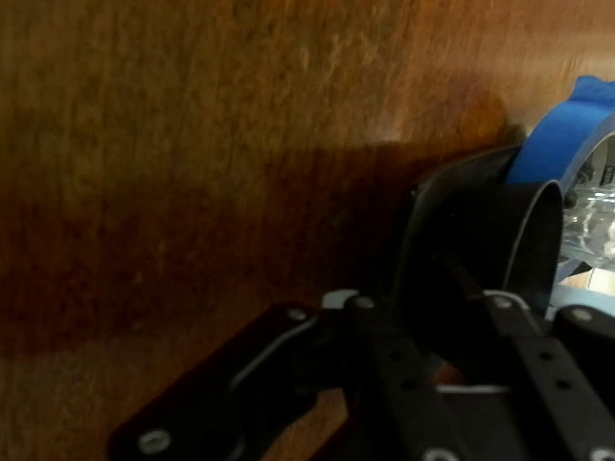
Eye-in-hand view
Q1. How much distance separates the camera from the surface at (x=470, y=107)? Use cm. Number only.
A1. 22.2

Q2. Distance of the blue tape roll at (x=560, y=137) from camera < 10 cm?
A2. No

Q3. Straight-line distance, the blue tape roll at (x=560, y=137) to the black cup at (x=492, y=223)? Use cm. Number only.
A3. 6.5

